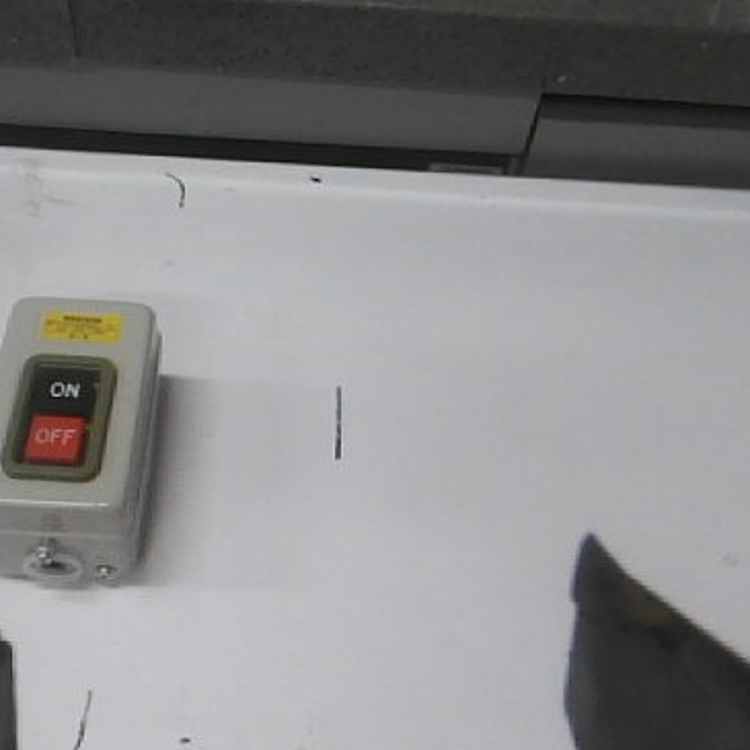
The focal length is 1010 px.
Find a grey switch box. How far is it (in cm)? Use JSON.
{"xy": [56, 488], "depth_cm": 33.4}
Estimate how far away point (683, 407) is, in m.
0.43
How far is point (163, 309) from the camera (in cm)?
45.6
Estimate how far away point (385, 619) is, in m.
0.36
